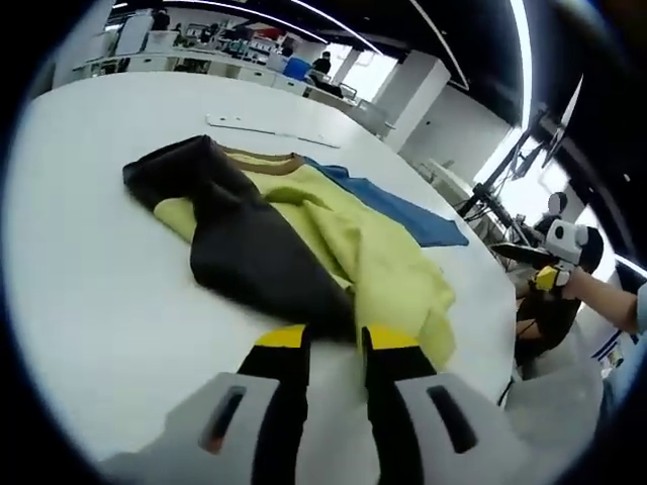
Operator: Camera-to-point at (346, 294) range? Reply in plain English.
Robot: I'd estimate 0.143m.
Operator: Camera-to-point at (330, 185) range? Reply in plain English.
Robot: I'd estimate 0.274m.
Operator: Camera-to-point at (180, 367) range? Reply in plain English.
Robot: I'd estimate 0.074m.
